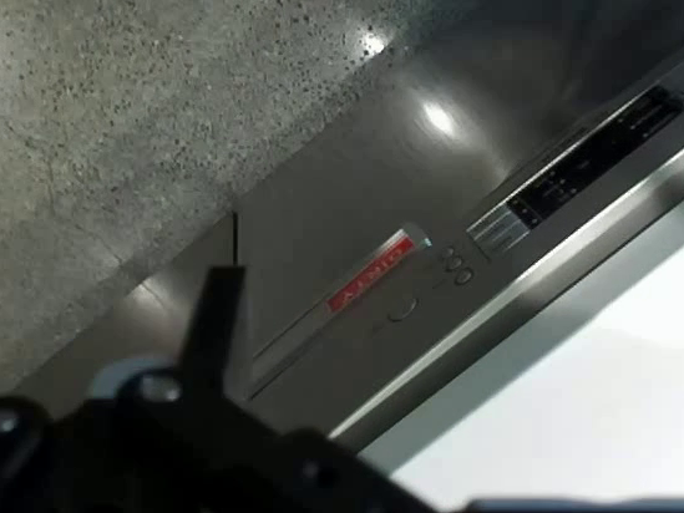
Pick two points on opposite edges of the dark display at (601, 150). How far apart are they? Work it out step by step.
Real span ≈ 11.7 cm
Opposite edges: (517, 216), (673, 94)
Span in the image = √((673 - 517)² + (216 - 94)²) = 198 px
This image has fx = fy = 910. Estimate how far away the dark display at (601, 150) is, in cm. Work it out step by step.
Distance = focal length × real span / span in the image = 910 × 11.7 / 198 = 53.8 cm
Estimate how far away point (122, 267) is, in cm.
133.7
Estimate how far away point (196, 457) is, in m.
0.10
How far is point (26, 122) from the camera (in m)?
1.27
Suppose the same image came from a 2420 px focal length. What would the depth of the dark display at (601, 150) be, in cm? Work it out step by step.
Distance = focal length × real span / span in the image = 2420 × 11.7 / 198 = 143.0 cm
